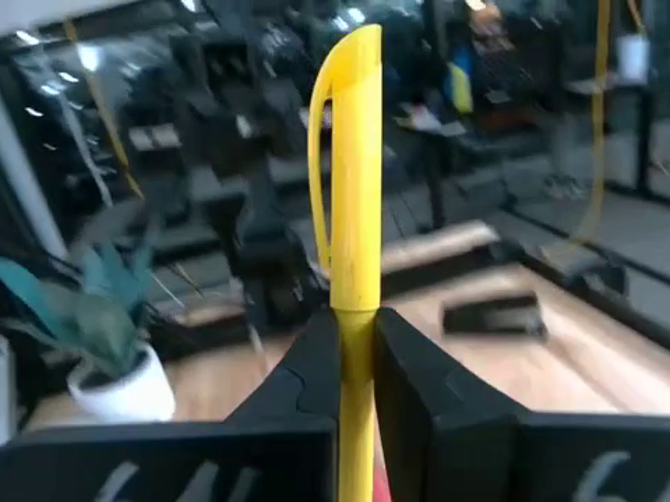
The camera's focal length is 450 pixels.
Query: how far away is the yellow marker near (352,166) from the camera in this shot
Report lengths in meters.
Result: 0.10
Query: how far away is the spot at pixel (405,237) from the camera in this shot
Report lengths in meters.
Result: 2.97
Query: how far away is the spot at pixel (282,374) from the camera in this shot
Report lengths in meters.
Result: 0.07
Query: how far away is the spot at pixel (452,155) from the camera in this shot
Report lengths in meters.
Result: 3.56
